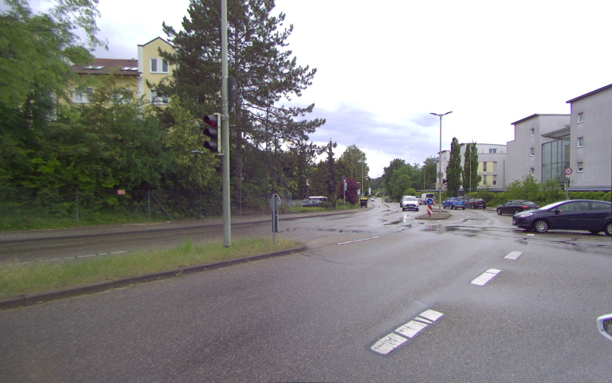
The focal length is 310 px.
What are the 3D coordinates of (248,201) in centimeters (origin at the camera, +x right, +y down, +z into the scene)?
(-425, 50, 2214)

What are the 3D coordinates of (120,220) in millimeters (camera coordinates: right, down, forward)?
(-9021, 1227, 15024)

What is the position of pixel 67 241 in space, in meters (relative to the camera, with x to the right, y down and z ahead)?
(-8.83, 1.66, 11.50)

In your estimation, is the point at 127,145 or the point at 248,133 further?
the point at 248,133

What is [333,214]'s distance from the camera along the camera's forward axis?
27507 mm

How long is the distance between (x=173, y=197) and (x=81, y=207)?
4.33 meters

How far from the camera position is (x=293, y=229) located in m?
14.9

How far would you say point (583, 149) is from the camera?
35.9 m

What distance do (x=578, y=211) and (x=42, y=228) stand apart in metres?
22.2

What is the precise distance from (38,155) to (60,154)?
81cm

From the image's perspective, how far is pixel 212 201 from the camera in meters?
20.0

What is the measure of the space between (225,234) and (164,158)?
1072 centimetres

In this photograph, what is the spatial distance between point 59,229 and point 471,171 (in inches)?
2309

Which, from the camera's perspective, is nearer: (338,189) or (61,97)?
(61,97)

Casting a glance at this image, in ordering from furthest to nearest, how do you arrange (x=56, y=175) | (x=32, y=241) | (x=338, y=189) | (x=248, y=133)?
1. (x=338, y=189)
2. (x=248, y=133)
3. (x=56, y=175)
4. (x=32, y=241)

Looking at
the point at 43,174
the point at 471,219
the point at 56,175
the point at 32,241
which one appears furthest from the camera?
the point at 471,219

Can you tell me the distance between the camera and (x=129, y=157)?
15.3 m

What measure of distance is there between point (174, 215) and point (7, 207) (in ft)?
21.8

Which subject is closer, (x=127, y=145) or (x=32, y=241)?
(x=32, y=241)

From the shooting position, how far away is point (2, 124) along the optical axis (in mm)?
11781

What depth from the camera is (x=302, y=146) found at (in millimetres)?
21164

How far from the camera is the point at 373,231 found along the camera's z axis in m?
13.3

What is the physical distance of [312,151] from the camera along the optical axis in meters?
20.9
